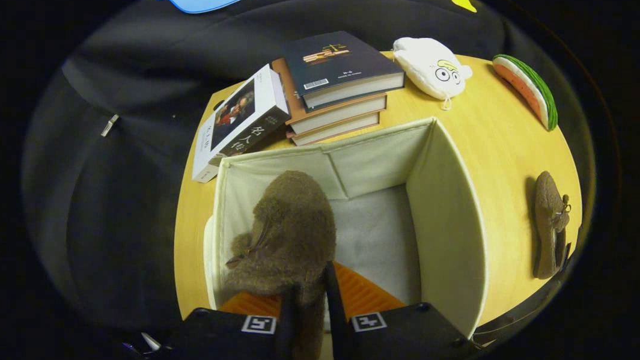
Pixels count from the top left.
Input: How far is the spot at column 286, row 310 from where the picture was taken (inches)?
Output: about 2.9 inches
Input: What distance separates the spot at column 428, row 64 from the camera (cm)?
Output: about 26.7 centimetres
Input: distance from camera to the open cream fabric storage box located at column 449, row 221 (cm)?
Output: about 14.5 centimetres
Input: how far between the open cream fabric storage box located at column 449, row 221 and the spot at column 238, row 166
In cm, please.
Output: about 21.1 centimetres
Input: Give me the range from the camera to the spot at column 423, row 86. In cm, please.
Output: about 30.8 centimetres
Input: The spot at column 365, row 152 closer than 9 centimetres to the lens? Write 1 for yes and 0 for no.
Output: 0
